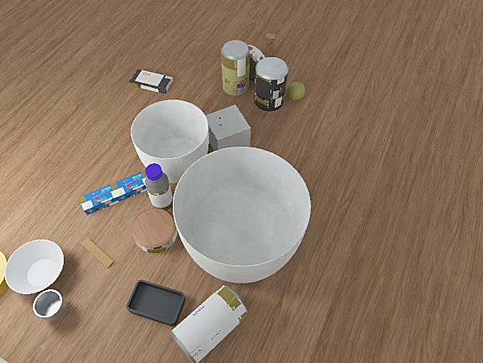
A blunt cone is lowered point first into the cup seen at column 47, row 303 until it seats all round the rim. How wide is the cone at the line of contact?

4.3 cm.

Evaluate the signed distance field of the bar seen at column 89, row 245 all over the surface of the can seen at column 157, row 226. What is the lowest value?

5.3 cm.

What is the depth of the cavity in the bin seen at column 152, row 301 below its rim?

1.6 cm.

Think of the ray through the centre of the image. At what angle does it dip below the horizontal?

57°.

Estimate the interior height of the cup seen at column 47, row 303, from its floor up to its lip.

3.7 cm.

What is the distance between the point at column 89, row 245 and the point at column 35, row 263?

10.2 cm.

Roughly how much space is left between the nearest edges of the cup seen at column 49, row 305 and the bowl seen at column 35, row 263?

0.6 cm.

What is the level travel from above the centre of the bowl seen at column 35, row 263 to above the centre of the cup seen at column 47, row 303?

8.1 cm.

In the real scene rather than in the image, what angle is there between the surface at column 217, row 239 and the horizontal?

0°.

